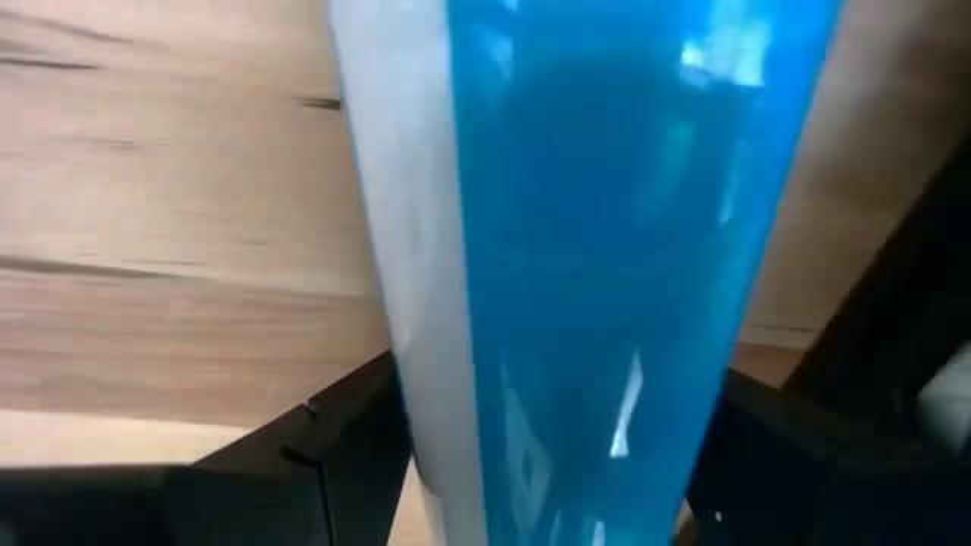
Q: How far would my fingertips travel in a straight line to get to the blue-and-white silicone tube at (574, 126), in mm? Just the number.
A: 71
